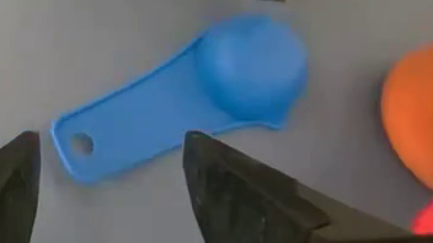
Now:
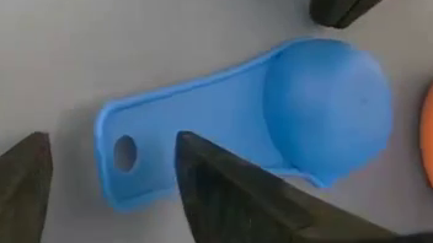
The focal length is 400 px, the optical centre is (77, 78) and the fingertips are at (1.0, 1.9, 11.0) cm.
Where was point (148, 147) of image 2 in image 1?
[104, 136]
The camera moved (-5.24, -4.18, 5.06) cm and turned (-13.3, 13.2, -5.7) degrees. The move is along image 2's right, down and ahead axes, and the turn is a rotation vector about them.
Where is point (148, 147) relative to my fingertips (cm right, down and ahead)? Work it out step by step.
Same point in image 1: (104, 136)
Lens distortion: small
Without the rotation = (104, 136) rotated by (13.3, -13.2, 5.7) degrees = (10, 40)
Disparity in x = 10 - 148 = -138 px
Pixels from centre = 10 - 77 = -67 px
Depth = (focal length × move right - pixels from centre × move ahead) / disparity = (400 × (-5.24) - (-67) × 5.06) / (-138) = (-2096 - (-339.02)) / (-138) = -1756.98 / (-138) = 12.7 cm
Right of the camera = (x - centre x) × depth / focal length = (148 - 77) × 12.7 / 400 = 2.3 cm
Down from the camera = (y - centre y) × depth / focal length = (147 - 78) × 12.7 / 400 = 2.2 cm
Offset = (right, down, depth) - fingertips = (2.3, 2.2, 12.7) - (1.0, 1.9, 11.0) = (1.3, 0.3, 1.7) cm
Between the fingers? no
